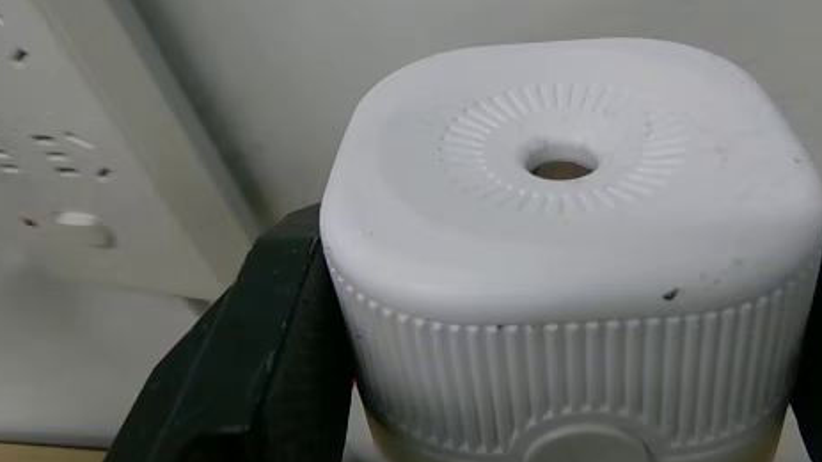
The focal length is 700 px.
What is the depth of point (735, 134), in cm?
7.9
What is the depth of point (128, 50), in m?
0.189
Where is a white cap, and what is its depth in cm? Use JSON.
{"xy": [577, 345], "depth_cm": 6.3}
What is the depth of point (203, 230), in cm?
21.8
